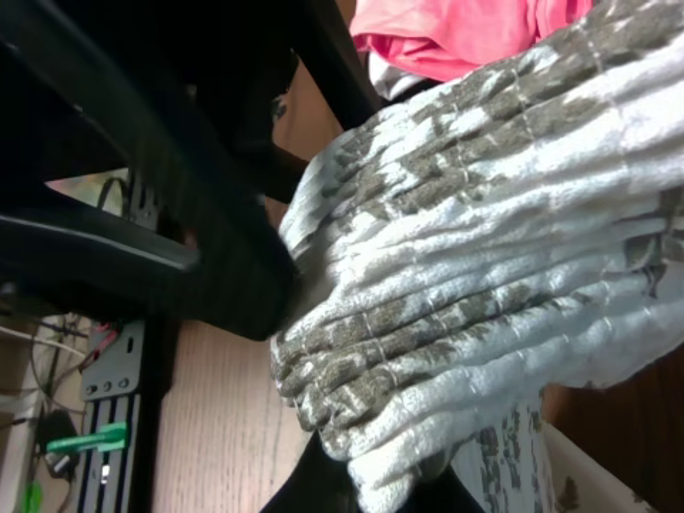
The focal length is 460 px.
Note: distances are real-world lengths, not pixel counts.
For the log: distance between the spot at <667, 294> and the spot at <292, 448>?
=> roughly 35.6 cm
i need the depth for the spot at <322, 267>
=> roughly 7.7 cm
How far is the spot at <322, 267> away from the spot at <677, 131>?
=> roughly 5.6 cm
How far is the spot at <292, 448> from where the picture was taken?
=> roughly 38.1 cm
Determine the distance from the spot at <579, 398> to the spot at <405, 285>.
=> roughly 30.5 cm
For the spot at <579, 398> and the spot at <677, 131>, which is farther from the camera?
=> the spot at <579, 398>
How far into the scene is the spot at <318, 103>, counting from the camera?
=> roughly 52.7 cm
